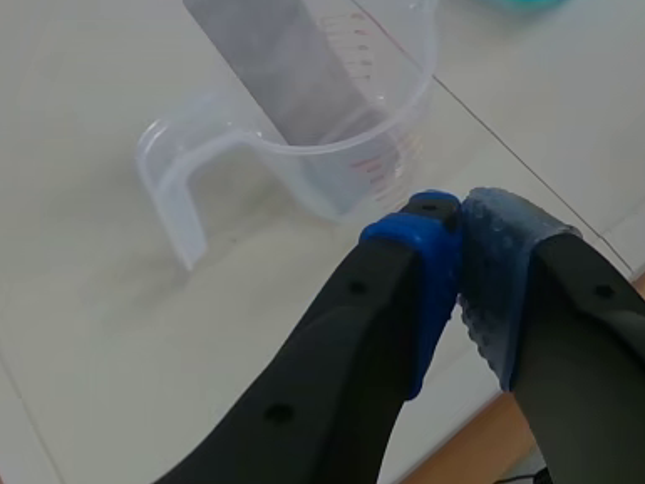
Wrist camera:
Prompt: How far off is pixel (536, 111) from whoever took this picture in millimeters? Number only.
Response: 331

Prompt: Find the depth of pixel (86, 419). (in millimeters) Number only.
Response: 306

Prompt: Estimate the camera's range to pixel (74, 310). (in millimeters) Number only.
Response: 328

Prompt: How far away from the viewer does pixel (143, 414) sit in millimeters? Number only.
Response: 303

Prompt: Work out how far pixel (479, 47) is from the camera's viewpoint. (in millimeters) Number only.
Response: 353

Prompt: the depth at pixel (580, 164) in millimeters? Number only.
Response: 316

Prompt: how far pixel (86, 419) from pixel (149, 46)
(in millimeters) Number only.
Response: 208

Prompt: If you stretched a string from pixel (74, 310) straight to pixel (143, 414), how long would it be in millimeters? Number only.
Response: 63

